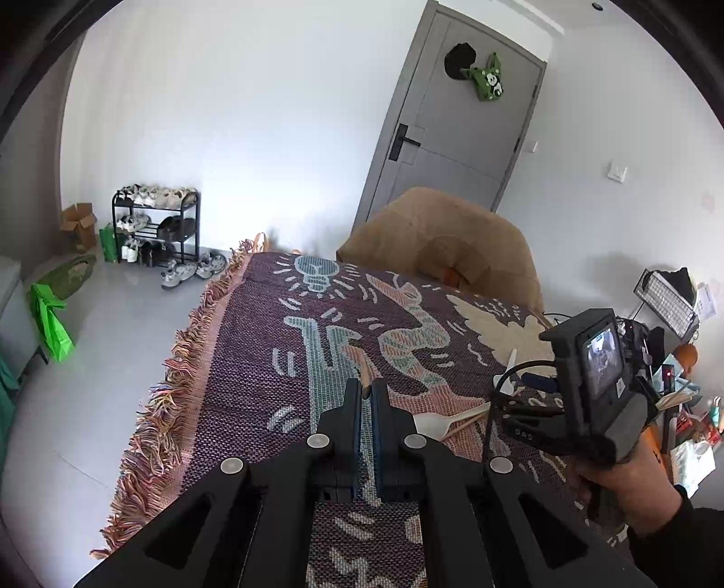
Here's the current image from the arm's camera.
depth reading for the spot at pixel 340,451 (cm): 8
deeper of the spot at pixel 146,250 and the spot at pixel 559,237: spot at pixel 146,250
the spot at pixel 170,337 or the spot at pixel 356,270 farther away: spot at pixel 170,337
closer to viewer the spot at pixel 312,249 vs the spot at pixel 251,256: spot at pixel 251,256
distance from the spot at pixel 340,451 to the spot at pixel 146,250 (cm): 194
